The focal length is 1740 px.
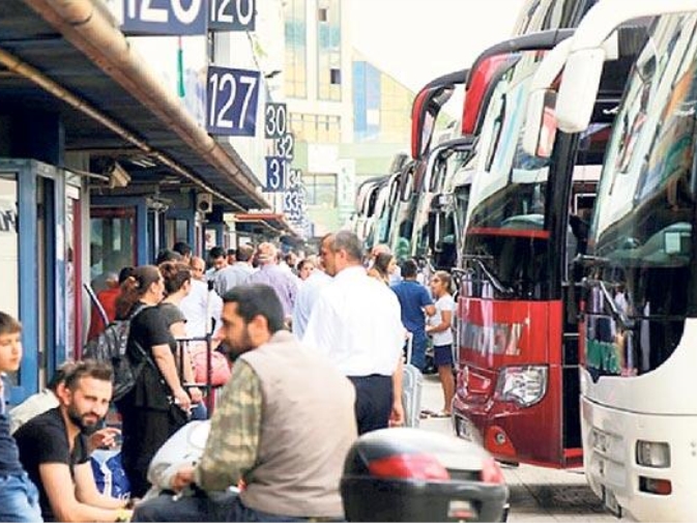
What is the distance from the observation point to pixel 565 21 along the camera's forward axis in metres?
13.6

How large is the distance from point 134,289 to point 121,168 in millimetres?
7521

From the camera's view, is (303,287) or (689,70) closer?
(689,70)

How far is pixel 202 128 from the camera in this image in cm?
1449

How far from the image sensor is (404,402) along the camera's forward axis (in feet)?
36.3

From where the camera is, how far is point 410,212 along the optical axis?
102ft

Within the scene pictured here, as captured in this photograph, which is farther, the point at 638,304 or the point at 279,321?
the point at 638,304

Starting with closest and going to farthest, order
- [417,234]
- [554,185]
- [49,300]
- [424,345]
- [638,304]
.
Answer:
[638,304] < [554,185] < [49,300] < [424,345] < [417,234]

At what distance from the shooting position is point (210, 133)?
55.2ft

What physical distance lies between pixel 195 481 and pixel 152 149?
33.8 ft

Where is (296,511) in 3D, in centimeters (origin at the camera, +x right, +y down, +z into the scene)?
(-18, 85, 592)

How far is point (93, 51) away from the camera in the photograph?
326 inches

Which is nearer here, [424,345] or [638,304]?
[638,304]

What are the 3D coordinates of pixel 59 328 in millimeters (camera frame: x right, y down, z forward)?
(-2284, 532, 13753)

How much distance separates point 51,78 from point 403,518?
558cm

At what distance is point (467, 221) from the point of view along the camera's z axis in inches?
498

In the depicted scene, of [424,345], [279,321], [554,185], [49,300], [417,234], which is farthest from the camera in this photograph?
[417,234]

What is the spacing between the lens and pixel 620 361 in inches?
353

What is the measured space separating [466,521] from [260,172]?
27.5 metres

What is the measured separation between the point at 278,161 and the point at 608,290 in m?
26.6

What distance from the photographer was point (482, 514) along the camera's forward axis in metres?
5.18

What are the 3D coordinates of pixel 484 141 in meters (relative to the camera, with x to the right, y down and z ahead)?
(0.98, -0.87, 12.66)

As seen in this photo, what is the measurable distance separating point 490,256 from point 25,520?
530 cm
